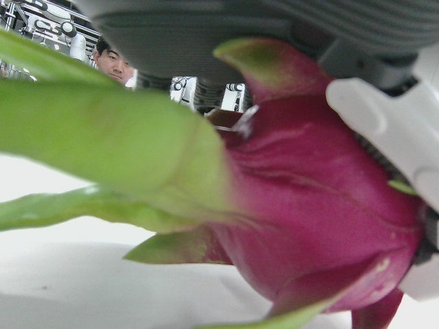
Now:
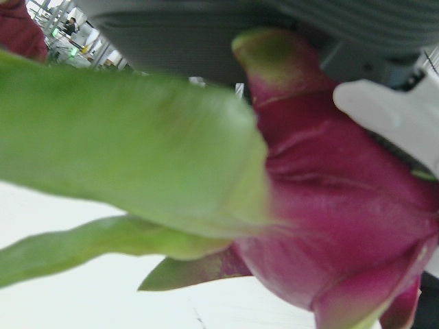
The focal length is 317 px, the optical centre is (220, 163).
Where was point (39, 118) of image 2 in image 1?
out of view
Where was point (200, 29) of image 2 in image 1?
moved
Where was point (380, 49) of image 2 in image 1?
on the gripper
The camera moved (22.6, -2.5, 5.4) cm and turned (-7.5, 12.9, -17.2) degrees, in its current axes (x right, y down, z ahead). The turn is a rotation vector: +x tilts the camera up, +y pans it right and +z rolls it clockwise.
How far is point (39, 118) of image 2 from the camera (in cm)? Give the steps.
In image 1: out of view, so can't triangulate
Estimated depth ≈ 9.8 cm
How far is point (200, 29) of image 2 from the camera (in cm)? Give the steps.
In image 1: it moved, so can't triangulate
Estimated depth ≈ 13.3 cm
